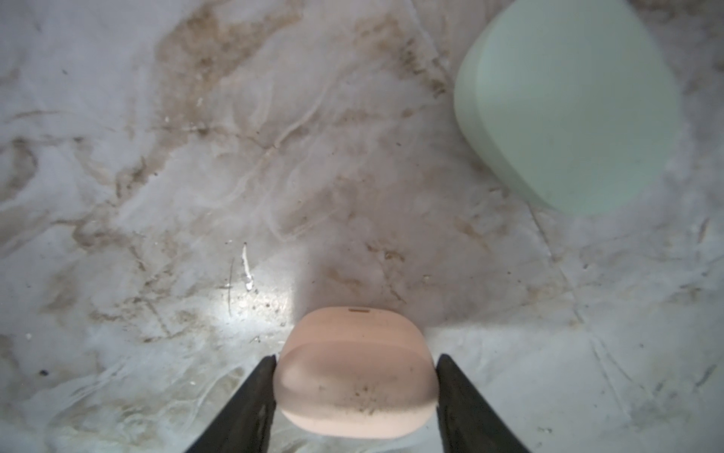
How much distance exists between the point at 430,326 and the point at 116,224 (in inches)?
5.33

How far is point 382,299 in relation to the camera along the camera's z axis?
0.351 ft

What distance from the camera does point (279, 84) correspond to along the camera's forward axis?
0.087 m

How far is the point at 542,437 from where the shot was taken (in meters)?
0.124

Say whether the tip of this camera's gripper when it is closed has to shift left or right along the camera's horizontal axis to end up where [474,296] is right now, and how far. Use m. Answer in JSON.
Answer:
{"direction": "right", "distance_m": 0.050}

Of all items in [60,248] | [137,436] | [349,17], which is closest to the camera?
[349,17]

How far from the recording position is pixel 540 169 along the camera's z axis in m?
0.069

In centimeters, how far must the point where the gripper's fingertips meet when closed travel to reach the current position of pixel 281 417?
6.2

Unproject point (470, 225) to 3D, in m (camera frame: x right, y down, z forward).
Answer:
(0.044, 0.001, 0.098)

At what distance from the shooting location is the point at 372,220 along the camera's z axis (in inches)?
3.87

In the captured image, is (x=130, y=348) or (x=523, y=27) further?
(x=130, y=348)

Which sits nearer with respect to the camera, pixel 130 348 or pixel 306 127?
pixel 306 127

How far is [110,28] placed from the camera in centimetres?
8.4

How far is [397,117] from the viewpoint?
8.9 cm

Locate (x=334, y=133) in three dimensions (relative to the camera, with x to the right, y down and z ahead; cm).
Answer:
(-0.8, -3.0, 9.1)

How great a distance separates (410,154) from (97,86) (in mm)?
113

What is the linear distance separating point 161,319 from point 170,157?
68 mm

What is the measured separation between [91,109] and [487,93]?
13.2 cm

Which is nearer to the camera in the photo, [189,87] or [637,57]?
[637,57]

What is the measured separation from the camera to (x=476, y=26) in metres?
0.081

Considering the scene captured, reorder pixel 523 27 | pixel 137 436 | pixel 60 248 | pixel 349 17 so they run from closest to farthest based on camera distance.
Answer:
1. pixel 523 27
2. pixel 349 17
3. pixel 60 248
4. pixel 137 436

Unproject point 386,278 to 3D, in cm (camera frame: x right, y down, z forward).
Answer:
(1.2, 2.1, 10.4)

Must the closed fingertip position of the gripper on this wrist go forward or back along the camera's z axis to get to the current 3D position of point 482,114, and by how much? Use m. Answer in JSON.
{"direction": "back", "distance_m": 0.028}

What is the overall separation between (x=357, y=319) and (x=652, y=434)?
158mm

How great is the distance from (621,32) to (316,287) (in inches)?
4.51

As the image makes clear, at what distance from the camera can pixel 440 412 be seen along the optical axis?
0.293 feet

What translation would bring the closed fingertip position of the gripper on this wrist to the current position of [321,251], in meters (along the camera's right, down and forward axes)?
(-0.013, -0.040, 0.008)
